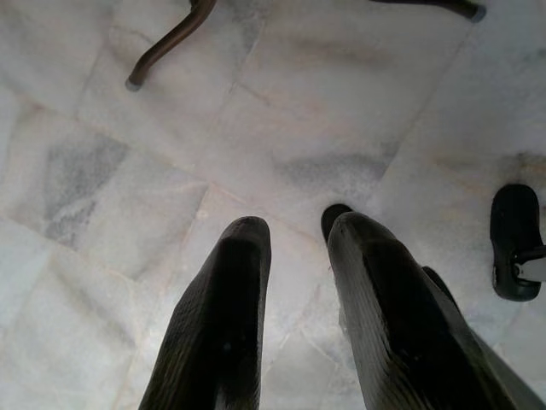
- 3D distance between the point at column 345, row 170 and the point at column 485, row 243: 28 cm
- 3D distance between the point at column 143, row 198 and the point at column 81, row 307: 28 cm
- 3D distance between the point at column 110, row 44 and the point at column 344, row 157: 53 cm
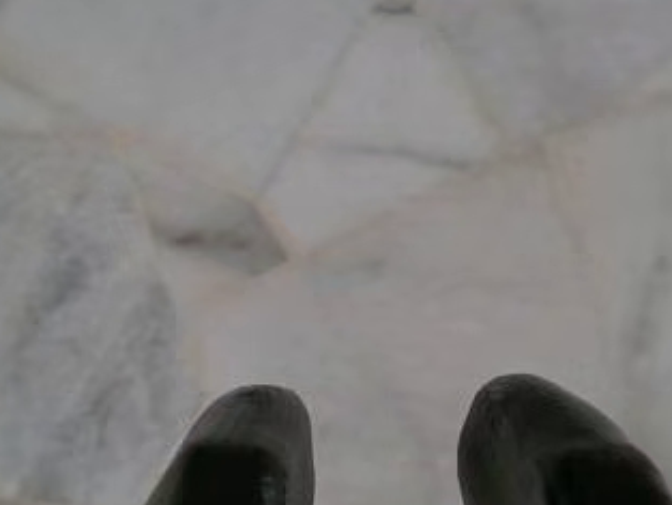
- 3D distance between the point at column 245, row 170 and the point at column 451, row 185: 18 cm
- 3D distance between the point at column 353, row 405 and the point at column 363, row 439: 3 cm
- 3D distance between the point at column 121, row 46 and the point at column 351, row 37: 22 cm
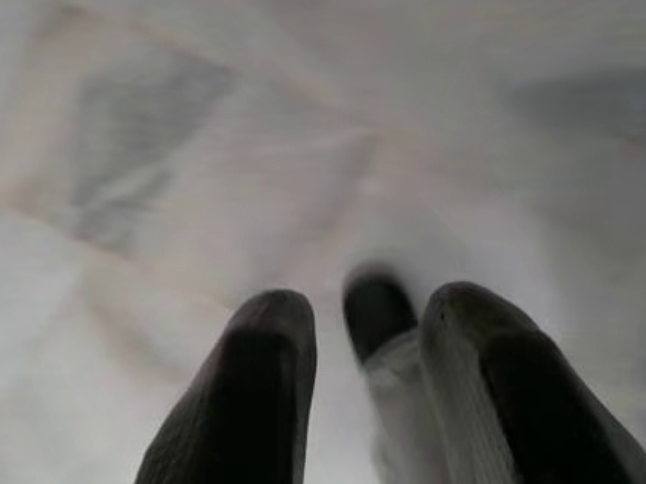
- 3D distance between the point at column 182, row 286 and the point at column 291, row 269: 13 cm
- 3D distance between the point at column 285, row 268 and the point at column 108, row 58: 36 cm
- 3D distance between the point at column 0, row 392 and the point at column 93, row 282: 19 cm
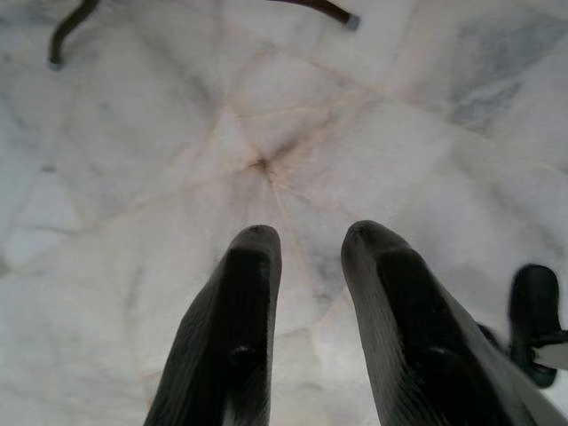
- 3D distance between the point at column 145, row 307 and the point at column 197, row 245: 16 cm
- 3D distance between the point at column 115, row 351 and the point at column 426, row 204: 67 cm
- 3D distance between the point at column 60, row 107 and the point at column 499, row 209: 96 cm
